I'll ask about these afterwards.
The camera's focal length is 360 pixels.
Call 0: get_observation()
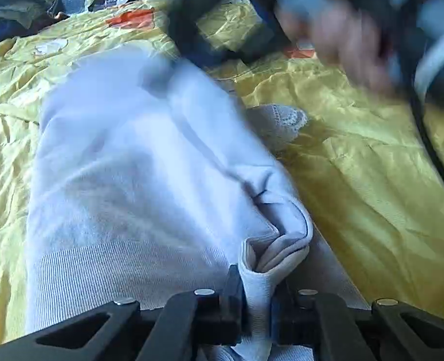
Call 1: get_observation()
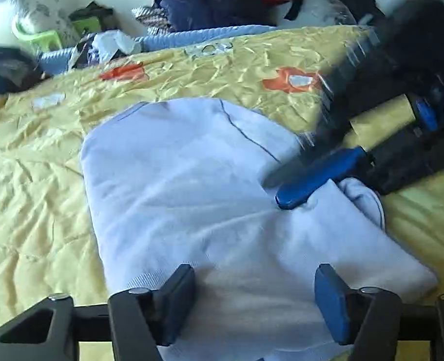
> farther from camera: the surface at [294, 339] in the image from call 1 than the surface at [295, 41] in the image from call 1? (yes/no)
No
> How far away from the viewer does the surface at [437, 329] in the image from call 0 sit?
Around 7.2 cm
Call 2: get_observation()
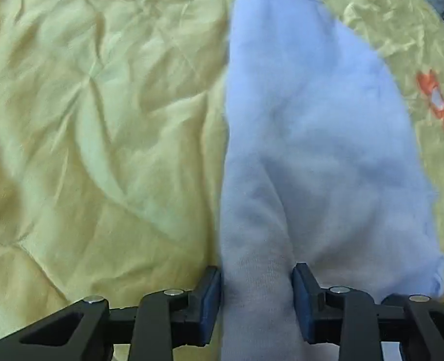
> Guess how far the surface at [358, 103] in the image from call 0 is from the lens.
Around 28.6 cm
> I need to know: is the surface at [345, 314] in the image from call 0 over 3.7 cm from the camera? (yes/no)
Yes
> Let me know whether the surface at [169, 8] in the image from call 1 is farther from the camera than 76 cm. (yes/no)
Yes
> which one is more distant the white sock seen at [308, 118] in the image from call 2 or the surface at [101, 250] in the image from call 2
The white sock seen at [308, 118] in the image from call 2
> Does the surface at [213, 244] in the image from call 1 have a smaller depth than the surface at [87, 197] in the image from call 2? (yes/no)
No
